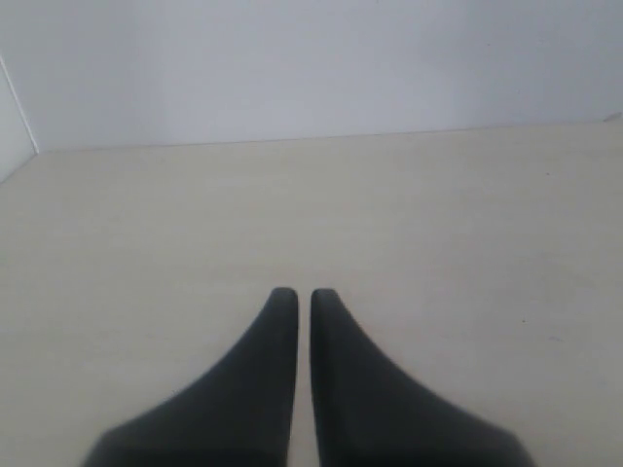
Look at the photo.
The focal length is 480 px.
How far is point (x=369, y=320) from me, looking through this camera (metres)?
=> 0.337 metres from the camera.
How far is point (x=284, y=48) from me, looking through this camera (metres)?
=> Estimated at 0.525 metres.
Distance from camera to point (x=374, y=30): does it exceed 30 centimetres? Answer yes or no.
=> yes
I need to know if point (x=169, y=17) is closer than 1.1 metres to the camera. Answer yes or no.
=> yes
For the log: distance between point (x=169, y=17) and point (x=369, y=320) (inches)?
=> It's about 14.7 inches.
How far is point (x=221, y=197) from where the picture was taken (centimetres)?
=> It's roughly 49.4 centimetres from the lens.
